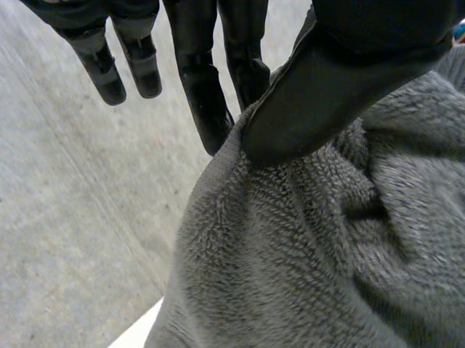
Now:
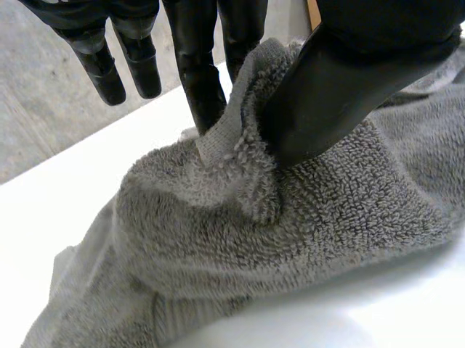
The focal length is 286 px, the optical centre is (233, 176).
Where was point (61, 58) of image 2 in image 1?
[173, 191]
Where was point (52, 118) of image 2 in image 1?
[166, 252]
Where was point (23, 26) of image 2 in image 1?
[144, 169]
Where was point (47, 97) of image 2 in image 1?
[162, 231]
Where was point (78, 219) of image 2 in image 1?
out of view
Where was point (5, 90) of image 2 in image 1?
[128, 232]
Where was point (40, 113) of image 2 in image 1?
[156, 249]
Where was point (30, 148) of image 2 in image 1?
[147, 288]
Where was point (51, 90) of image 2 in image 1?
[165, 224]
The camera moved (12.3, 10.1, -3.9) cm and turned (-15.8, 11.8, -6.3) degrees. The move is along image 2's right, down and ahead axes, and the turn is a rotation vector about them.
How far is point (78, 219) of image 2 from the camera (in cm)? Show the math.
Match in image 1: out of view, so can't triangulate
Depth: about 40.3 cm
